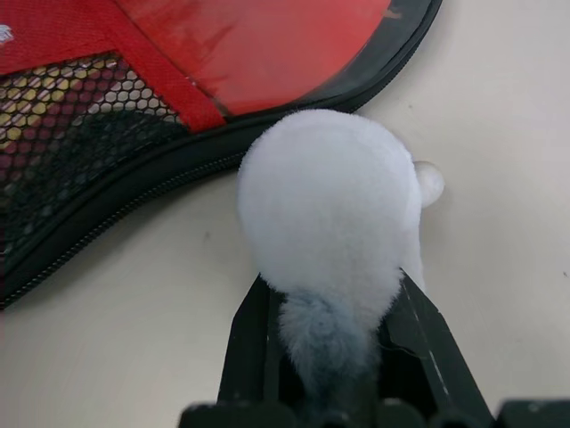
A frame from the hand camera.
**Please verify whether the lens is less than 20 cm from the case at (x=134, y=117).**
Yes.

**Need depth of pixel (x=194, y=204) from the camera. (Unit: cm) Roughly is fine.**
About 12 cm.

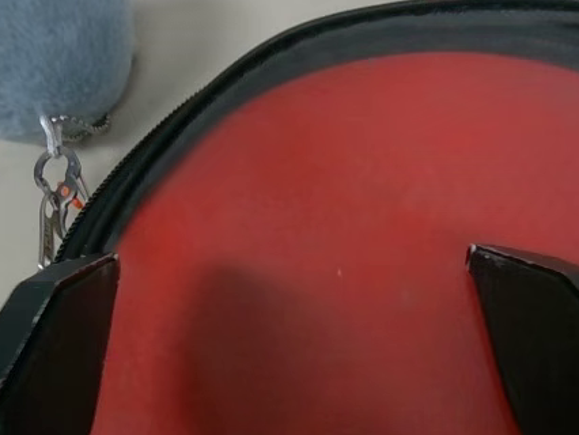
**Please verify whether the lens is less than 8 cm from pixel (x=128, y=188).**
No.

**Need depth of pixel (x=166, y=394) from the camera. (Unit: cm) Roughly is fine.**
About 9 cm.

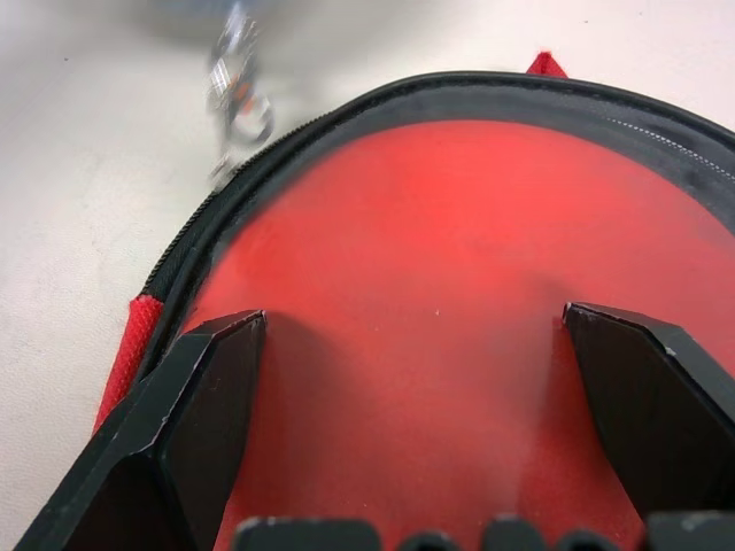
**Please verify whether the lens is less than 4.3 cm from pixel (x=269, y=423).**
No.

**Need depth of pixel (x=331, y=511) from the camera. (Unit: cm) Roughly is fine.**
About 9 cm.

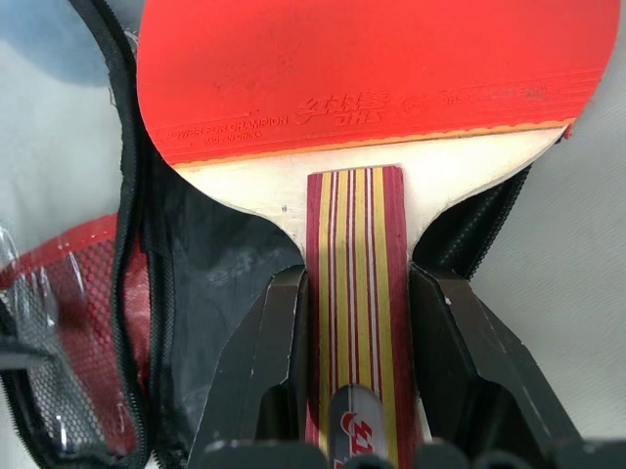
**Please verify whether the lens is less than 9 cm from pixel (x=517, y=359).**
Yes.

**Need depth of the table tennis paddle at (x=362, y=88) from the camera. (Unit: cm) Roughly is fine.**
About 10 cm.

